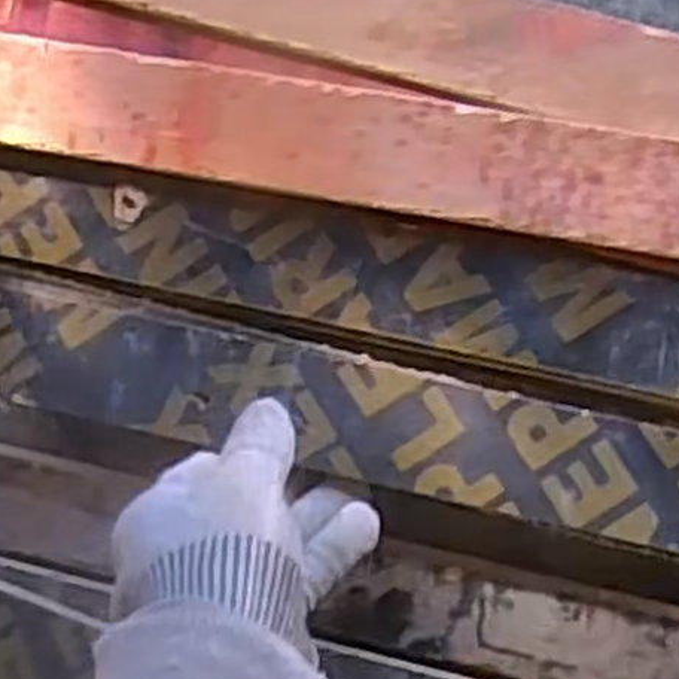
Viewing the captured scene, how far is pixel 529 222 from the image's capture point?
1.590 ft

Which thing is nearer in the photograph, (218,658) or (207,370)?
(218,658)

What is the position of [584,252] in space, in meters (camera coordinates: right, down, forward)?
(0.102, -0.036, 0.486)

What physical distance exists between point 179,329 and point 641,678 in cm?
25.4

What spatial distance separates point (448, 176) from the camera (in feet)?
1.598

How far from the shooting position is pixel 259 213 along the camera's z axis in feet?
1.666

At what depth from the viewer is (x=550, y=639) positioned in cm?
52.6

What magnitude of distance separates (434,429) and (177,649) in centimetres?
16.4

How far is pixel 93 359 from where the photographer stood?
1.694 feet

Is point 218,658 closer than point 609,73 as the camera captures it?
Yes

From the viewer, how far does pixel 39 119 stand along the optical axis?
51.9cm

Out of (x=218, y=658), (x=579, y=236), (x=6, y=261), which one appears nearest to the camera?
(x=218, y=658)

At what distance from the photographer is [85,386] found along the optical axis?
1.695 feet

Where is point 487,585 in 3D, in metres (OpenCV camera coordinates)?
(0.066, 0.109, 0.525)

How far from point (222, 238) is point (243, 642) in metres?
0.202

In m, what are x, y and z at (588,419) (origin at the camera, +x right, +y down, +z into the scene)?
(0.103, 0.033, 0.483)

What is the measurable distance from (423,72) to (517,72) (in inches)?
1.58

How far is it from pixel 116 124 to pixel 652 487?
0.273 metres

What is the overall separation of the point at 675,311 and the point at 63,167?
0.273 m

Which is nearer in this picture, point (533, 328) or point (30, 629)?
point (533, 328)

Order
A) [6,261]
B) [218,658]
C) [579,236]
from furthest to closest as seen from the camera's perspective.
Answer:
1. [6,261]
2. [579,236]
3. [218,658]

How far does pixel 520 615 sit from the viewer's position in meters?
0.525

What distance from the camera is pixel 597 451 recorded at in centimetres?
48.3
